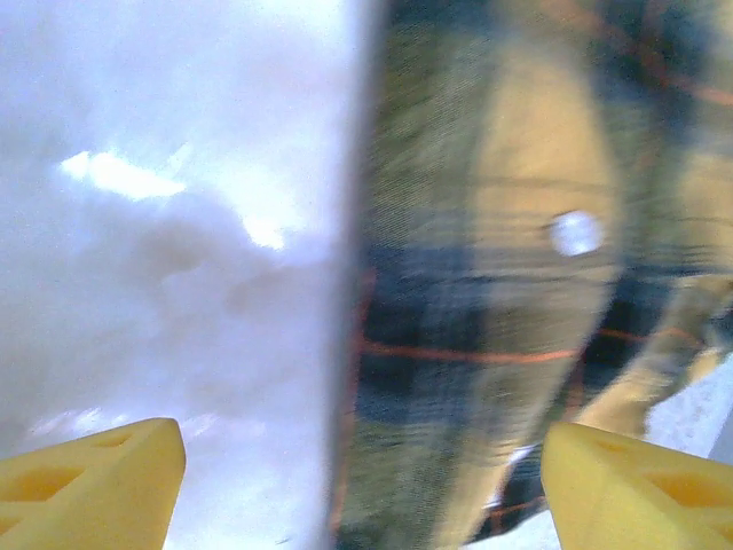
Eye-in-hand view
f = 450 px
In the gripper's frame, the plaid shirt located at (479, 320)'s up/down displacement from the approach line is 4 millimeters up.
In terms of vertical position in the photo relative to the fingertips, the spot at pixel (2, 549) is further down.
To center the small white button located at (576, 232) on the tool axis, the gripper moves 63 millimeters right and 26 millimeters up.
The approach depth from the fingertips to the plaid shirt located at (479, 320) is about 43 millimeters.
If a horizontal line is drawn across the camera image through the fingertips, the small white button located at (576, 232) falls above it.
